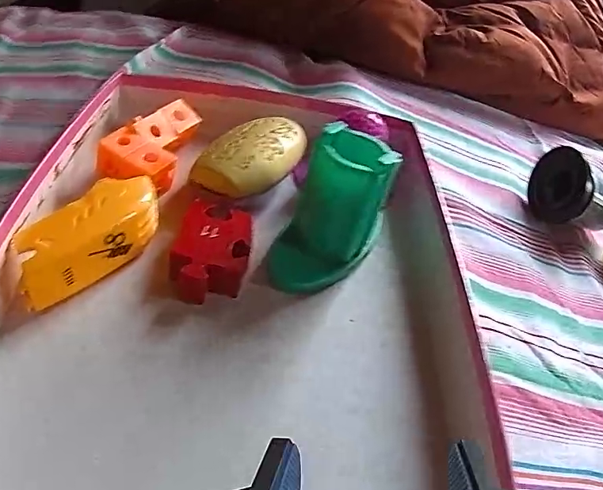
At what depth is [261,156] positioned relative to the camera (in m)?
0.23

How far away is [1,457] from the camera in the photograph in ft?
0.43

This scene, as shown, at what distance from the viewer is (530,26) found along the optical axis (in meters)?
0.51

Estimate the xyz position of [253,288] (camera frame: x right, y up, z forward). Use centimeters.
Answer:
(-2.0, -1.8, 20.5)

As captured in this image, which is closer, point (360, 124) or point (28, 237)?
point (28, 237)

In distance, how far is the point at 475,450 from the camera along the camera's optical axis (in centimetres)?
10.0

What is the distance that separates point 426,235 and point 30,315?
182 millimetres

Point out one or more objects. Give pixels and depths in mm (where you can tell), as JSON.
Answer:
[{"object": "brown quilt", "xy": [512, 45], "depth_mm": 425}, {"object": "tray", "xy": [464, 275]}, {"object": "striped bedspread", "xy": [583, 370], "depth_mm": 216}]

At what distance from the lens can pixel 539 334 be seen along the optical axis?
227 millimetres

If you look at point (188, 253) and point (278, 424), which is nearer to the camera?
point (278, 424)

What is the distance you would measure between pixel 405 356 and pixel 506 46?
14.55 inches

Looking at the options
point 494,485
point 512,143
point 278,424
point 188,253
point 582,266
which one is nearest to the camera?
point 494,485

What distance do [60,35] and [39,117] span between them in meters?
0.16

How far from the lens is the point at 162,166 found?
0.740 ft

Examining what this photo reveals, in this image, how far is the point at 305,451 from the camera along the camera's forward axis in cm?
15.5

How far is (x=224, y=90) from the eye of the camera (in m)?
0.28

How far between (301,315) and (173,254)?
58 millimetres

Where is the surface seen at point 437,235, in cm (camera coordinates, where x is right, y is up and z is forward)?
(6.4, 0.5, 22.3)
